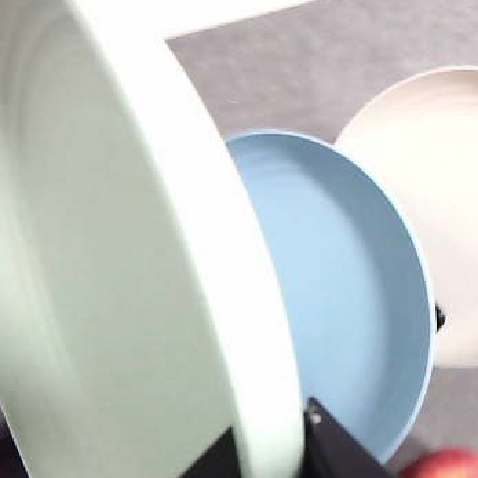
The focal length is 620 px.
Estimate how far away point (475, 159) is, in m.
0.44
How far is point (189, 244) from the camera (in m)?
0.08
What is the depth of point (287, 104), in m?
0.64
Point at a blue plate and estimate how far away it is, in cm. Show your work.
Pixel: (347, 261)
Edges: (305, 137), (399, 444)
Apparent span = √((399 - 305)² + (444 - 137)²) = 321 px
Real span ≈ 16.6 cm
Depth = focal length · real span / apparent span = 620 · 16.6 / 321 = 32.1 cm
